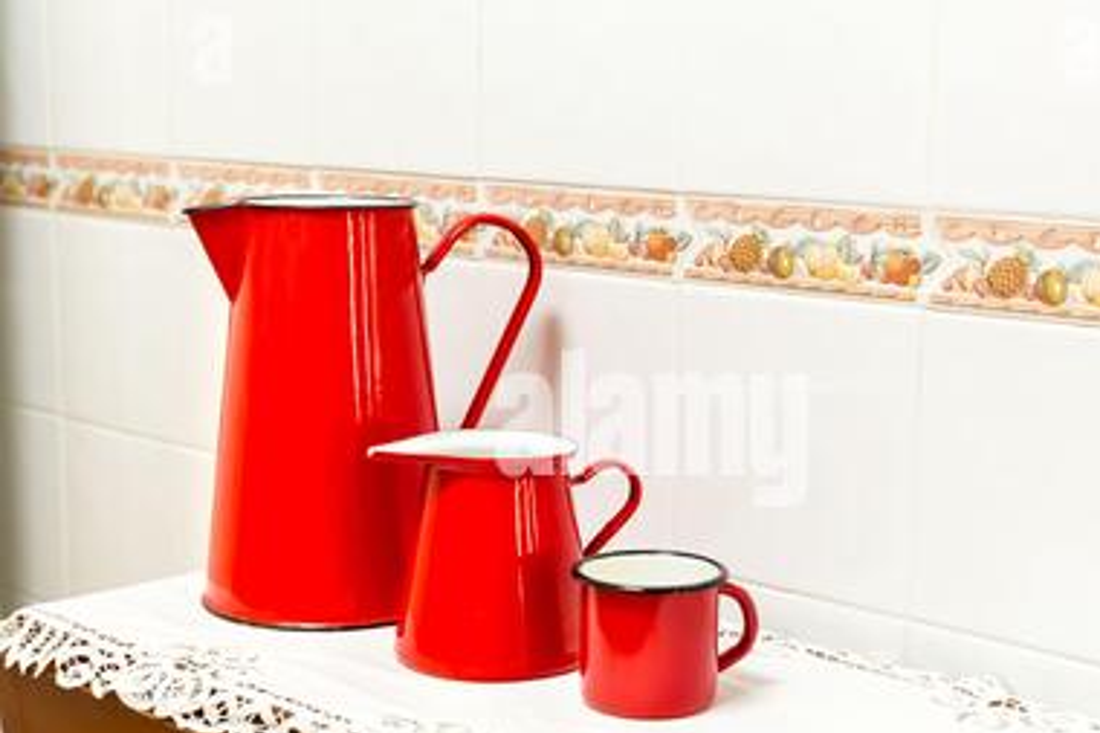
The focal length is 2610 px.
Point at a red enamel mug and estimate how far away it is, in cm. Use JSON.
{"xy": [655, 633], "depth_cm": 132.4}
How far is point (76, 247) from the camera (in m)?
1.945
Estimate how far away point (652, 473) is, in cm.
154.3
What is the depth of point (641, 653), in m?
1.329
